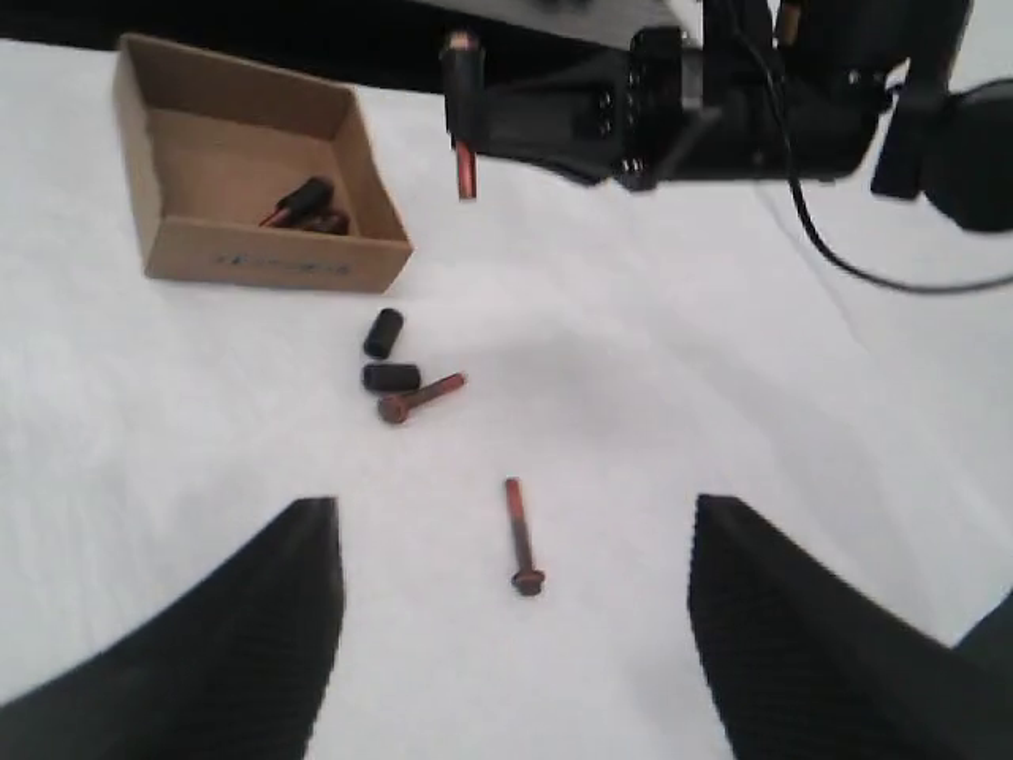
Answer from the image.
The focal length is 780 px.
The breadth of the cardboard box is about 15.6 centimetres.
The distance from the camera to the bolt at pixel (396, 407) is 46.8 centimetres.
